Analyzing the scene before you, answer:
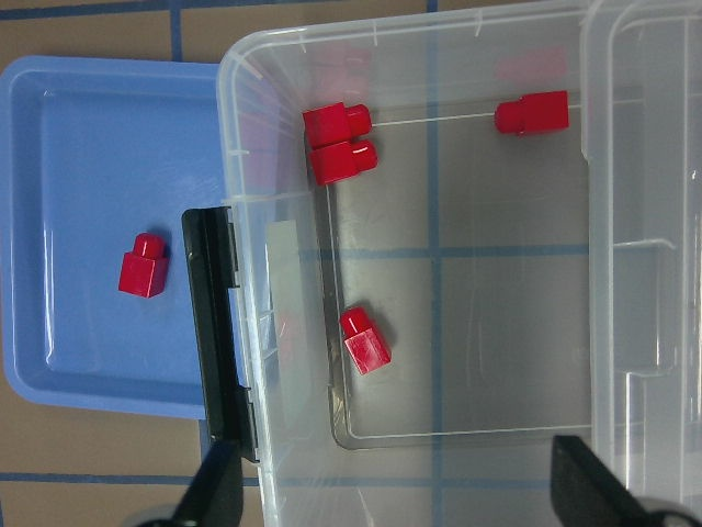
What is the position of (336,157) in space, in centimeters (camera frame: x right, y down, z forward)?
(-1.5, -9.4, 44.2)

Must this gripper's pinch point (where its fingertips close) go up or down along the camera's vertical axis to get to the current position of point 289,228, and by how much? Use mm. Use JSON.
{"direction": "up", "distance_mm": 86}

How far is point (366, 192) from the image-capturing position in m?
0.480

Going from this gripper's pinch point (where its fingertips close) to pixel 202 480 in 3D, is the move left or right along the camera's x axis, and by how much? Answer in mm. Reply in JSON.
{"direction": "left", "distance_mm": 49}

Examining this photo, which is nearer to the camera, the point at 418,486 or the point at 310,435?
the point at 310,435

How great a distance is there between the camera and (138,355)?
0.518 meters

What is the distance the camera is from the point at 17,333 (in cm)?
49.6

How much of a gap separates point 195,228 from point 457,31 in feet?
0.656

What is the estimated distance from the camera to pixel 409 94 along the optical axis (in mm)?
447

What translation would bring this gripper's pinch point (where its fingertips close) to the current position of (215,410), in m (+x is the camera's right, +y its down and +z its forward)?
(-0.103, 0.037, 0.172)

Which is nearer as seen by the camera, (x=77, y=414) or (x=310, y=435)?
(x=310, y=435)

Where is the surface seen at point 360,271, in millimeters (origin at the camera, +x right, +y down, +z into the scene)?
(6, 6, 490)

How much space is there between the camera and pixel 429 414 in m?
0.504

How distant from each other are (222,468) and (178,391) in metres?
0.415

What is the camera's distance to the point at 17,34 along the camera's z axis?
48.5 centimetres

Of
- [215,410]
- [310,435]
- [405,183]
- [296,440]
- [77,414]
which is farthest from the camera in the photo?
[77,414]

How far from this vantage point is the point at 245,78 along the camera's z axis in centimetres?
32.1

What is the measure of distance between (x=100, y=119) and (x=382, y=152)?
27.4cm

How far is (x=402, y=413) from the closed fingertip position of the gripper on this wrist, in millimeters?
359

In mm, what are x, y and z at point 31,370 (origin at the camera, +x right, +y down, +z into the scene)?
(-323, 105, 508)

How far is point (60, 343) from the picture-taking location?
0.522 metres

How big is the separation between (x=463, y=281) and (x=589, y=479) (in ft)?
1.215

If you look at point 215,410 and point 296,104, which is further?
point 296,104

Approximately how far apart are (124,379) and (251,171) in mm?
308

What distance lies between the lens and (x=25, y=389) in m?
0.500

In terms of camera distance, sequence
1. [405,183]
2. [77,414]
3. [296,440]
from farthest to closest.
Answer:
[77,414], [405,183], [296,440]

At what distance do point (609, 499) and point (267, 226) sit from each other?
0.282 m
